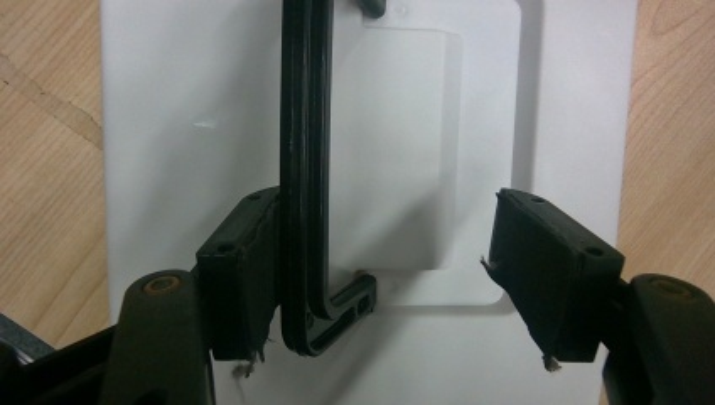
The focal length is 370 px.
The point at (570, 257) is how far from the point at (48, 176)?
[A] 0.091 m
[B] 0.181 m
[B]
What is the distance between the camera and the point at (49, 253)?
[A] 0.147 m
[B] 0.099 m
[A]
Less than 0.08 m from the camera: is that where the point at (344, 388) is?
[A] Yes
[B] No
[B]
What's the depth of the point at (570, 257) in this frame?
[A] 0.037 m
[B] 0.258 m
[C] 0.134 m
[D] 0.070 m
[D]
Nearer to camera: the point at (108, 78), or the point at (324, 56)?
[A] the point at (324, 56)
[B] the point at (108, 78)
[A]
